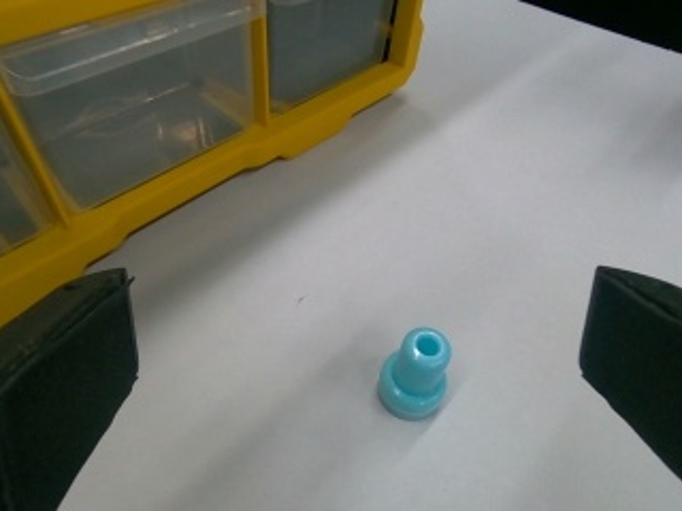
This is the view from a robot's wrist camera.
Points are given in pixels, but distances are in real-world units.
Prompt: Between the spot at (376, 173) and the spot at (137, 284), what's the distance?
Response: The vector from the spot at (376, 173) to the spot at (137, 284) has a length of 15.3 cm.

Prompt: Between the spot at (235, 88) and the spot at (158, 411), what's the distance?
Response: The vector from the spot at (235, 88) to the spot at (158, 411) has a length of 16.4 cm.

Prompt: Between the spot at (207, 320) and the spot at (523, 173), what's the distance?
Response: The vector from the spot at (207, 320) to the spot at (523, 173) has a length of 21.4 cm.

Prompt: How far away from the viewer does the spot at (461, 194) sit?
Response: The spot at (461, 194) appears at a camera distance of 28.0 cm.

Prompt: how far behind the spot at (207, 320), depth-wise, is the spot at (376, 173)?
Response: The camera's distance to the spot at (376, 173) is greater than its distance to the spot at (207, 320) by 7.9 cm.

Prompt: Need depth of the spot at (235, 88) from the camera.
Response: In this image, the depth of the spot at (235, 88) is roughly 24.0 cm.

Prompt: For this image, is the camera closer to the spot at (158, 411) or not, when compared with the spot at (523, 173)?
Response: yep

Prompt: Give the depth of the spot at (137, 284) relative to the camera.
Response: The spot at (137, 284) has a depth from the camera of 21.6 cm.

